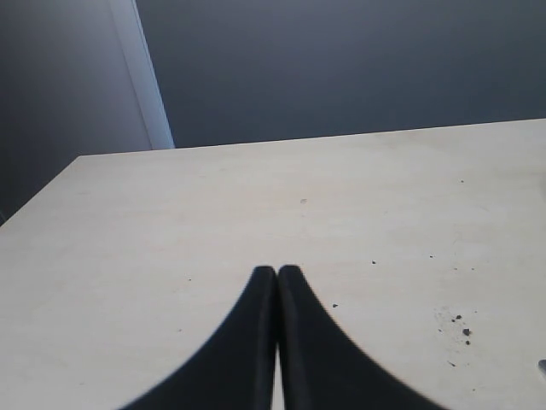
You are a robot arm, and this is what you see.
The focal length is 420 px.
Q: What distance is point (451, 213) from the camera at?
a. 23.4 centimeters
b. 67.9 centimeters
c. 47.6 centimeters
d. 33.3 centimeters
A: c
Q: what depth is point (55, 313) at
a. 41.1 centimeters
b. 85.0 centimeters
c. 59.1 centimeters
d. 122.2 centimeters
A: a
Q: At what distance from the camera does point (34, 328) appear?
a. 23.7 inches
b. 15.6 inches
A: b
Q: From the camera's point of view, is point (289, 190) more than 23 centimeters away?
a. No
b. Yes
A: b
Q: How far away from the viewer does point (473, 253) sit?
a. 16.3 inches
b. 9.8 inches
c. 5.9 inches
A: a
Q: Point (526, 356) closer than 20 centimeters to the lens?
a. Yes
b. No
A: b
